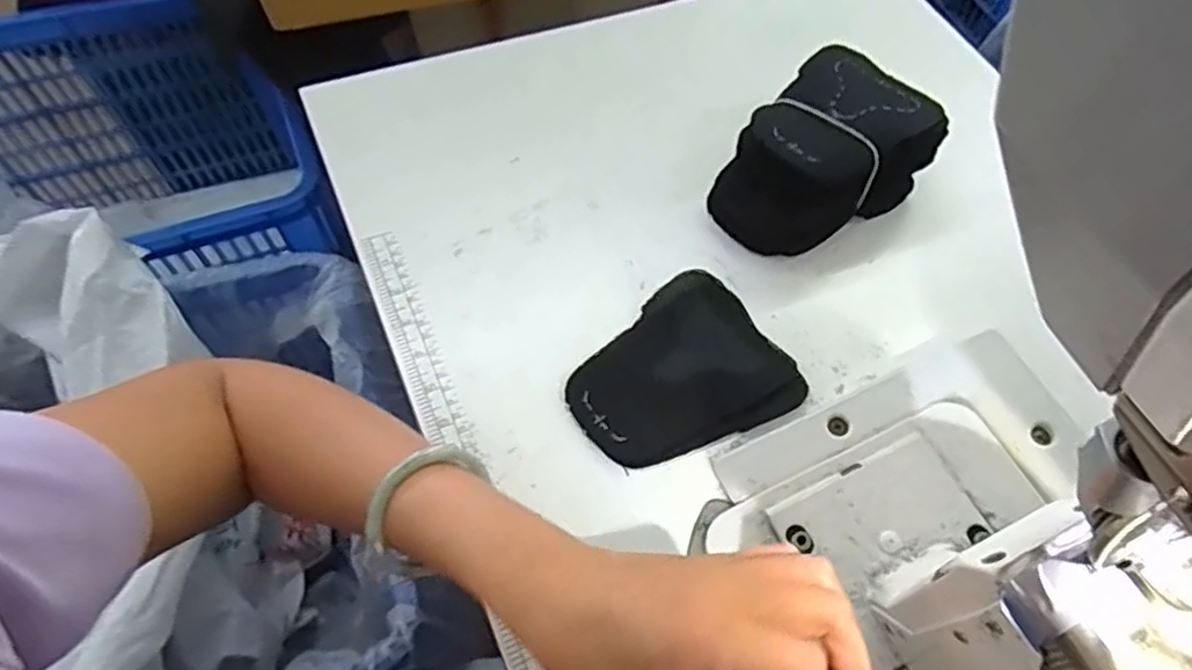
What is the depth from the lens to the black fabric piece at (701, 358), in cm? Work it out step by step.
Edge pixels: (602, 452), (751, 317)
Actual span across the line of sight ~ 12.4 cm
Apparent span = sqrt((751 - 602)**2 + (452 - 317)**2) = 201 px
Focal length ~ 730 px
Depth = focal length * actual span / apparent span = 730 * 12.4 / 201 = 45.0 cm
